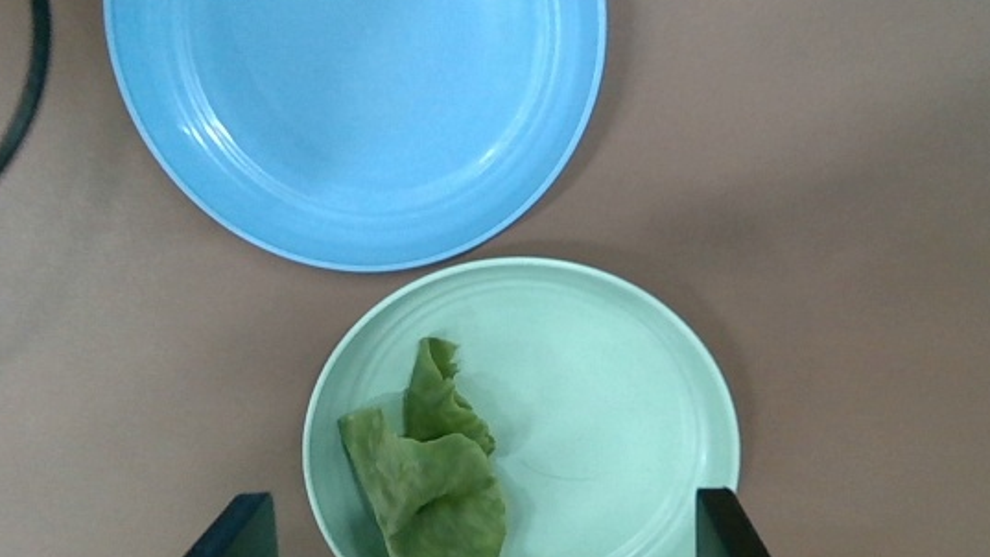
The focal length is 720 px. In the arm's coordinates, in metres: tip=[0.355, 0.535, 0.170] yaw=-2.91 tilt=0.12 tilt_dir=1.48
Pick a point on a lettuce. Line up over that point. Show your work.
Lettuce: at (424, 504)
Spot straight below the gripper: (521, 292)
Error right in the picture ≈ -0.044 m
Error up in the picture ≈ -0.092 m
Picture right, in the arm's axes = (cos(yaw), sin(yaw)) = (cos(-2.91), sin(-2.91)) = (-0.973, -0.230)
Picture up, in the arm's axes = (-sin(yaw), cos(yaw)) = (0.230, -0.973)
Move = error right * picture right + error up * picture up = -0.044 * (-0.973, -0.230) + (-0.092) * (0.230, -0.973) = (0.022, 0.100) m
Target = tip + move = (0.355, 0.535) + (0.022, 0.100) = (0.377, 0.635) m
Distance to move = sqrt(0.022^2 + 0.100^2) = 0.102 m
Lined up to begin with (within 0.02 m)? 0.102 >= 0.02, so no
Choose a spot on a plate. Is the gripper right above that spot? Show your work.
Plate: at (624, 425)
Spot straight below the gripper: (521, 292)
Error right in the picture ≈ 0.046 m
Error up in the picture ≈ -0.065 m
Picture right, in the arm's axes = (cos(yaw), sin(yaw)) = (cos(-2.91), sin(-2.91)) = (-0.973, -0.230)
Picture up, in the arm's axes = (-sin(yaw), cos(yaw)) = (0.230, -0.973)
Move = error right * picture right + error up * picture up = 0.046 * (-0.973, -0.230) + (-0.065) * (0.230, -0.973) = (-0.060, 0.053) m
Target = tip + move = (0.355, 0.535) + (-0.060, 0.053) = (0.295, 0.588) m
Distance to move = sqrt((-0.060)^2 + 0.053^2) = 0.080 m
Lined up (within 0.02 m)? 0.080 >= 0.02, so no
